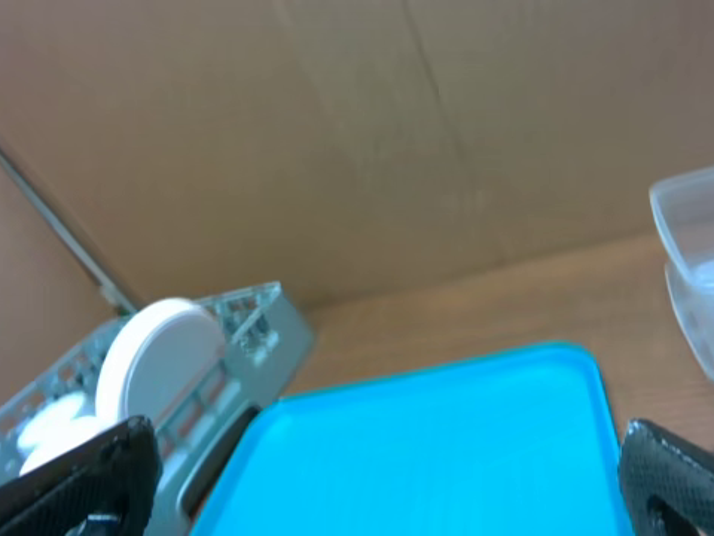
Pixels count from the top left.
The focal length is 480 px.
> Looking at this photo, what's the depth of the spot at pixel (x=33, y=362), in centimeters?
97.5cm
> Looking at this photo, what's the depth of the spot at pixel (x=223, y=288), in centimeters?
92.6cm
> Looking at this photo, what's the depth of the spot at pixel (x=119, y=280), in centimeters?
102.0cm
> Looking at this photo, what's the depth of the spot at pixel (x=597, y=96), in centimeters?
53.6cm
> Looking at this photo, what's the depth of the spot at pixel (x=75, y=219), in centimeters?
96.2cm
